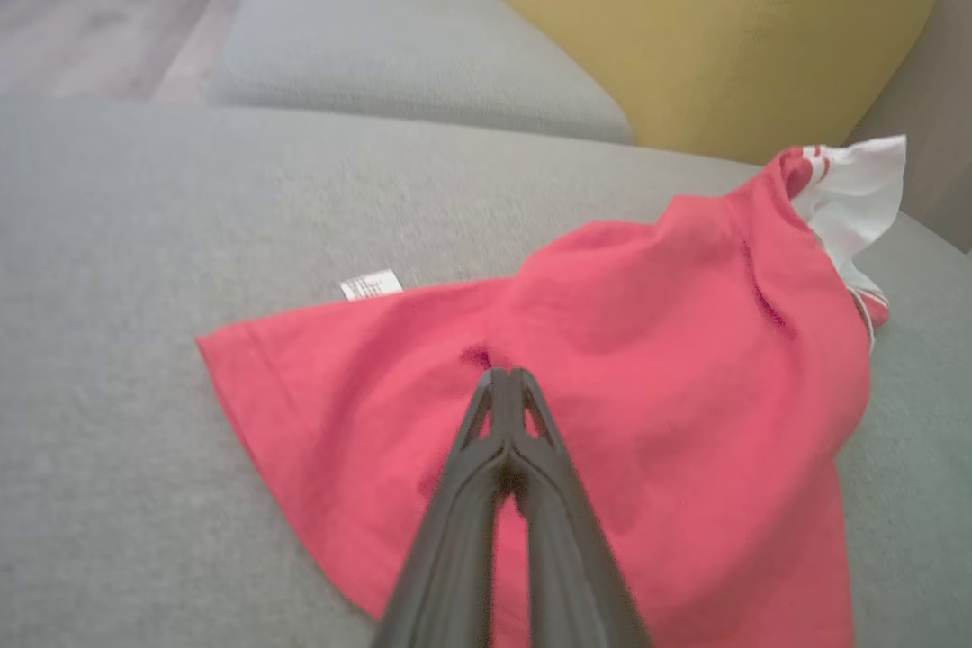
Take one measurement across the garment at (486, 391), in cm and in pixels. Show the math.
True size: about 24.6 cm
Opposite edges: (216, 391), (869, 391)
Size in the image = 869 - 216 = 653 px
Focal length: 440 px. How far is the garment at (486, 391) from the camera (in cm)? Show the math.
Distance from the camera = focal length * true size / size in the image = 440 * 24.6 / 653 = 16.6 cm
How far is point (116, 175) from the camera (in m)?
0.23
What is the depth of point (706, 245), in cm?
21.2
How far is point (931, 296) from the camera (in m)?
0.35
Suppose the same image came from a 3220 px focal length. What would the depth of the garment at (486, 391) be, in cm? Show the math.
Distance from the camera = focal length * true size / size in the image = 3220 * 24.6 / 653 = 121.3 cm
